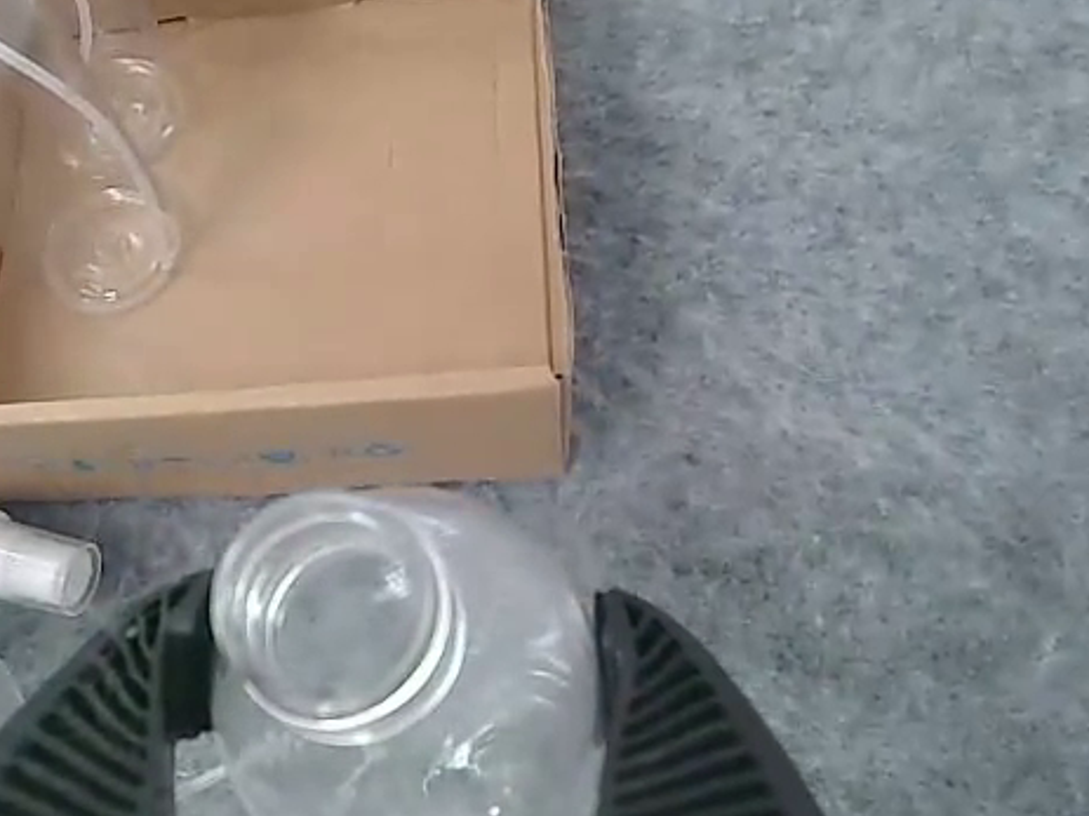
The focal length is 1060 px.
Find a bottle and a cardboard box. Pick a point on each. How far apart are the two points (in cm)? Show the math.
Bottle: pixel (408, 697), depth: about 11.9 cm
Cardboard box: pixel (361, 328), depth: about 34.8 cm
Difference in the image plane: about 6.8 cm
Depth difference = 34.8 - 11.9 = 22.9 cm
Distance = sqrt(difference in the image plane^2 + depth difference^2) = sqrt(6.8^2 + 22.9^2) = 23.9 cm
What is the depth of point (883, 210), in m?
0.336
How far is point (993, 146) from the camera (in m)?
0.341
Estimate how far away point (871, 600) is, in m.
0.292
